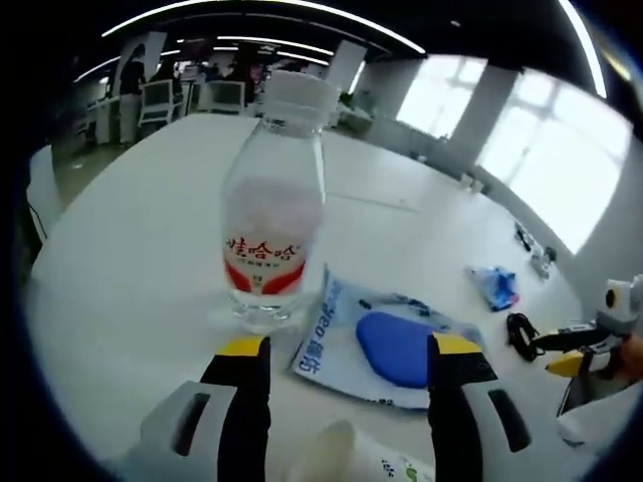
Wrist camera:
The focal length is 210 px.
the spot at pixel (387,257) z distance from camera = 297 millimeters
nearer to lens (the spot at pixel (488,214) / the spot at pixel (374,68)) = the spot at pixel (488,214)
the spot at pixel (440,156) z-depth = 2175 millimeters
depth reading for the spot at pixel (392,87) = 3676 millimeters
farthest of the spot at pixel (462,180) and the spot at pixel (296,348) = the spot at pixel (462,180)
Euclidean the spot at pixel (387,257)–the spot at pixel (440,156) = 2437 millimeters
